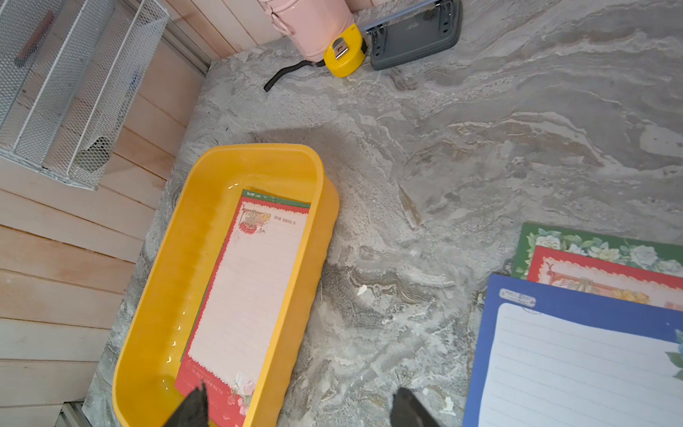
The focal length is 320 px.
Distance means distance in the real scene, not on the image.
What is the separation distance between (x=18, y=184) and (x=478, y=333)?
0.68 meters

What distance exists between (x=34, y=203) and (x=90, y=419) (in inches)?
14.00

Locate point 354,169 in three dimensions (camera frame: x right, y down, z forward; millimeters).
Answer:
(13, -50, 393)

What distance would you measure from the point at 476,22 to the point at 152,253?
596mm

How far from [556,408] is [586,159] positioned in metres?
0.18

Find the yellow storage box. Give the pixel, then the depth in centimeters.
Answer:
(142, 341), 39.2 centimeters

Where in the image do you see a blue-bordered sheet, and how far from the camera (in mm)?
[600, 390], 230 mm

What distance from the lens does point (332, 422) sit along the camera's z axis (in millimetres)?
298

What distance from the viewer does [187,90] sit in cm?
67.1

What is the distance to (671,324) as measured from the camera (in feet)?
0.75

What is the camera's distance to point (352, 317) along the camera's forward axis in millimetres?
326

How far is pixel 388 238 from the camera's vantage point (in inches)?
13.40

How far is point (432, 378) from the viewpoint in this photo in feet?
0.91

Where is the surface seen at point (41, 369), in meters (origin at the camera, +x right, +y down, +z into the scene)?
(-0.540, 0.263, 0.488)

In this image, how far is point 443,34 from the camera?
38.5 cm

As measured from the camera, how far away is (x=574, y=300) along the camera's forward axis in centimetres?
25.4

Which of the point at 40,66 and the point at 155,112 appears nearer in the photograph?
the point at 40,66

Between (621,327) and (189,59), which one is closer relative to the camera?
(621,327)

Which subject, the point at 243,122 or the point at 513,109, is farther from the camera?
the point at 243,122
